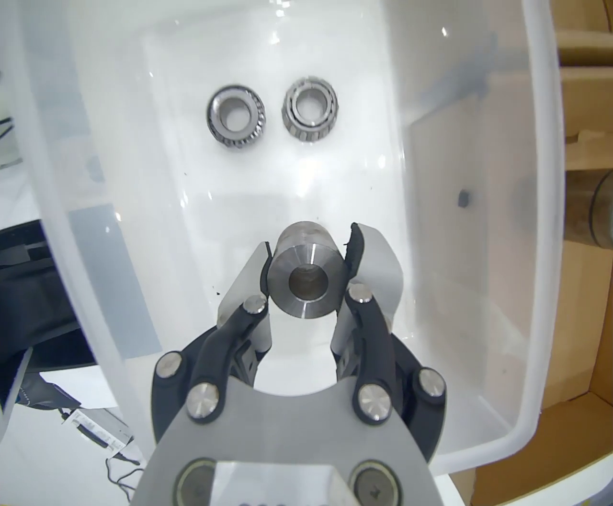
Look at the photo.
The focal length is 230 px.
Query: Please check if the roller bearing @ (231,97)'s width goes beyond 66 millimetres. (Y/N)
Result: N
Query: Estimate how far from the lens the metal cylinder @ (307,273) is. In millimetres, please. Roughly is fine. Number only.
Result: 104
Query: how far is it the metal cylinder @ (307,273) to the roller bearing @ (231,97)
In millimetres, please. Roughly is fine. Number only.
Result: 122
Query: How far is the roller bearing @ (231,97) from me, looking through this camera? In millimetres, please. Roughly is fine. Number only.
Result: 143
